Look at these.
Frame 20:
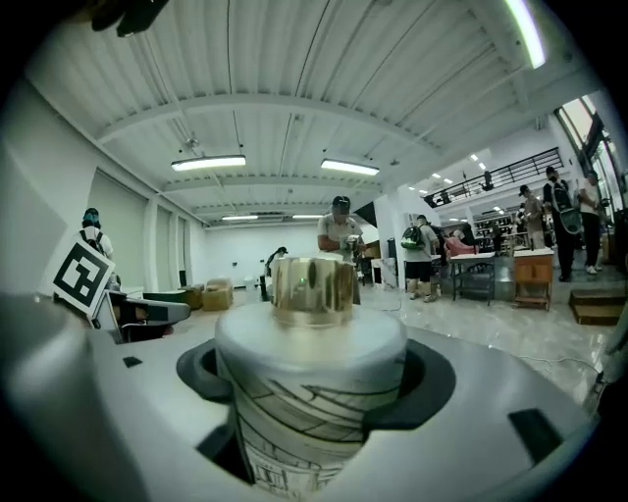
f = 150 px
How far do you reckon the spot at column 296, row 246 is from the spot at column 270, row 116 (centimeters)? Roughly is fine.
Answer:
459 centimetres
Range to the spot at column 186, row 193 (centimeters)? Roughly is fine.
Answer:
Roughly 296 centimetres.
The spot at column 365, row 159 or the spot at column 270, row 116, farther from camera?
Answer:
The spot at column 365, row 159 is deeper.
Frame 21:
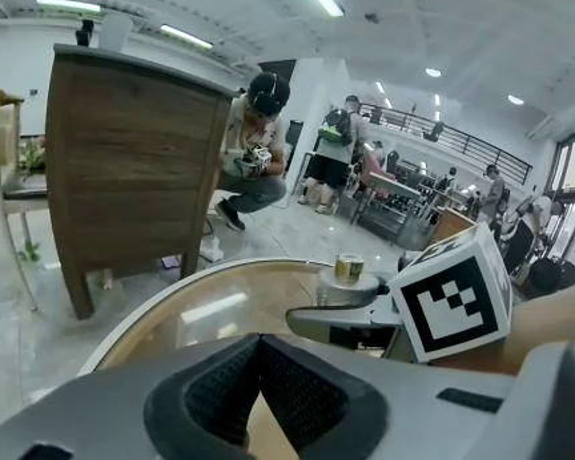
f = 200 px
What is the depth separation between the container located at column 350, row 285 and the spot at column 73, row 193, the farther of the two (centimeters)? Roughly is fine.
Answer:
Estimated 10 centimetres.
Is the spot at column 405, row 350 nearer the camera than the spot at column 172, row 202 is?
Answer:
Yes.
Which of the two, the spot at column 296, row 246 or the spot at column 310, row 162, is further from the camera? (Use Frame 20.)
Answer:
The spot at column 296, row 246 is deeper.
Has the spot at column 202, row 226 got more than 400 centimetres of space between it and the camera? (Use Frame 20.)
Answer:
Yes.
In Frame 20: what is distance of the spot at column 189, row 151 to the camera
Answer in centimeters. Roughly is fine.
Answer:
Roughly 173 centimetres from the viewpoint.
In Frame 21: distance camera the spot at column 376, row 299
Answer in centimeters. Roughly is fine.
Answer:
Roughly 18 centimetres from the viewpoint.
